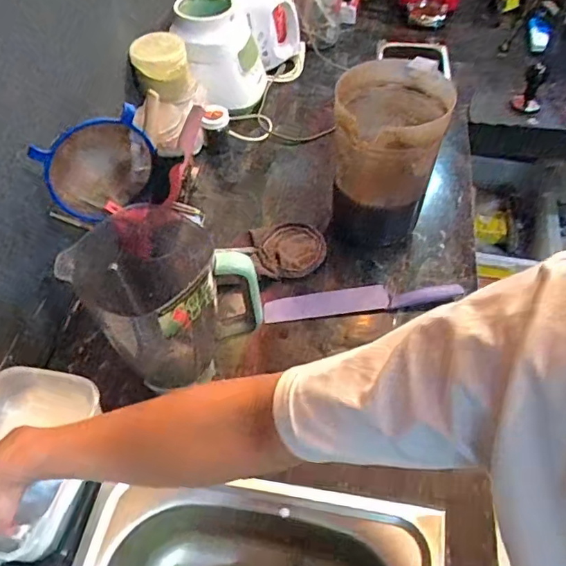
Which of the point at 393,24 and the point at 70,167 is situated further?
the point at 393,24

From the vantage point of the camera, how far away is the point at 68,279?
0.512 m

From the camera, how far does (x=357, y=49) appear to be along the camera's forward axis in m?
1.381

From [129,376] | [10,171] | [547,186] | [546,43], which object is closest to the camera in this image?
[10,171]

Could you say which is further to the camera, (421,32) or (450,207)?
(421,32)

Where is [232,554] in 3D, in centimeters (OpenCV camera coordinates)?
(-6.5, 35.1, 67.6)

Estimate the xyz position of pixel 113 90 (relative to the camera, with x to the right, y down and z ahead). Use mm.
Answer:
(-276, -314, 849)

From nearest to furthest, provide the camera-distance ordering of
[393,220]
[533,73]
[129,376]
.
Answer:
1. [129,376]
2. [393,220]
3. [533,73]

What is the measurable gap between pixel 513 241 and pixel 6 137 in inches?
57.06

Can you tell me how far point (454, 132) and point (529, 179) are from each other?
1.976 feet

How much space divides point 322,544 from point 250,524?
0.318 feet

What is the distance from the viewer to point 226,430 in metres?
0.404

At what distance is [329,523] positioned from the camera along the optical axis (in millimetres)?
606

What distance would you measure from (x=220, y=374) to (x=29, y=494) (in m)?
0.286

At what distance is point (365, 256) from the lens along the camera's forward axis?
84.6 cm

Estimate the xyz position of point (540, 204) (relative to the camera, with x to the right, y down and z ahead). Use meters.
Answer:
(0.759, -0.231, 1.544)

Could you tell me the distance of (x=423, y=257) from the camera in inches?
33.46

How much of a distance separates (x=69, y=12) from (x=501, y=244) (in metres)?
1.360

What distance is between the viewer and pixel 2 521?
471 mm

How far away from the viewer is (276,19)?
1.111 metres

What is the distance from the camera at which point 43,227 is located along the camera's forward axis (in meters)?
0.693

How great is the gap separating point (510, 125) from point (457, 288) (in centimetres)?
46.9

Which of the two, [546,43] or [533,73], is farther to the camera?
[546,43]
